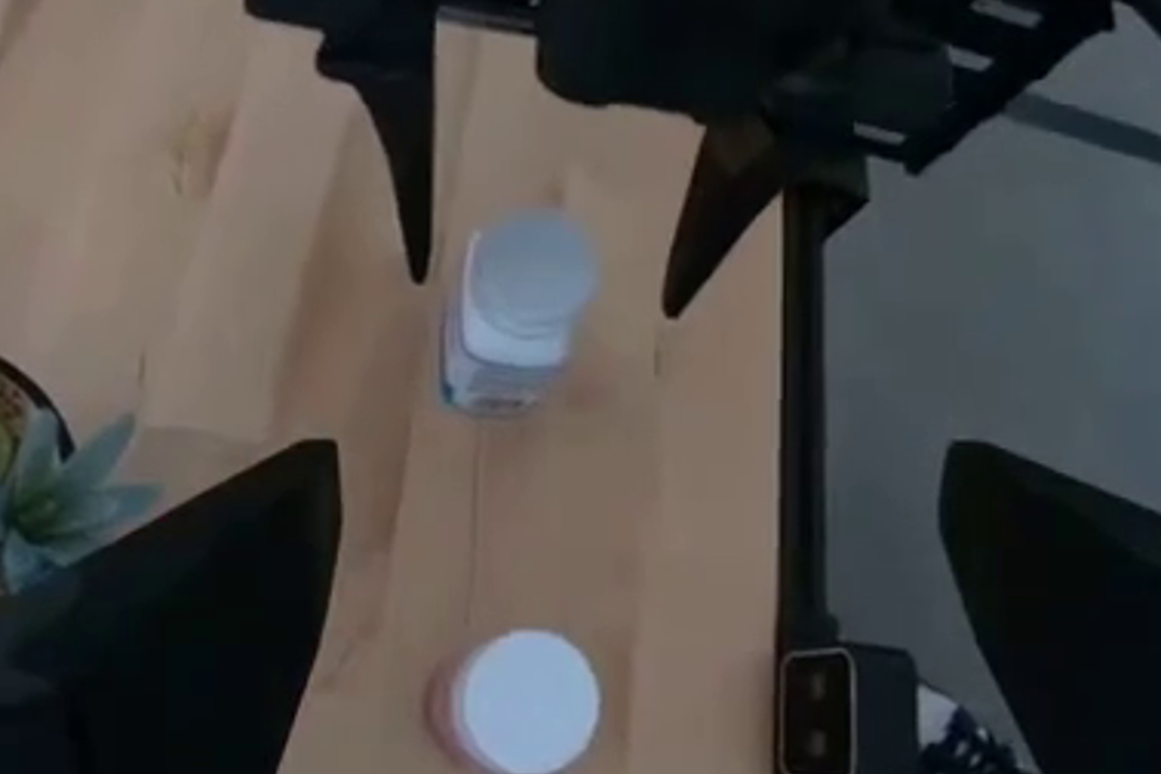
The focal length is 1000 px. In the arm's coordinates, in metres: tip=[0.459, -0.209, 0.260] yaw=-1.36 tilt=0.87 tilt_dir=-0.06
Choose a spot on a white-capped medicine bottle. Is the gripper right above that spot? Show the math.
White-capped medicine bottle: at (529, 284)
Where the gripper would land: (366, 727)
Error right in the picture ≈ 0.029 m
Error up in the picture ≈ 0.124 m
Picture right, in the arm's axes = (cos(yaw), sin(yaw)) = (cos(-1.36), sin(-1.36)) = (0.209, -0.978)
Picture up, in the arm's axes = (-sin(yaw), cos(yaw)) = (0.978, 0.209)
Move = error right × picture right + error up × picture up = 0.029 × (0.209, -0.978) + 0.124 × (0.978, 0.209) = (0.127, -0.002) m
Target = tip + move = (0.459, -0.209) + (0.127, -0.002) = (0.586, -0.211) m
Length of the move = √(0.127² + (-0.002)²) = 0.127 m
Lined up (within 0.02 m)? 0.127 ≥ 0.02, so no
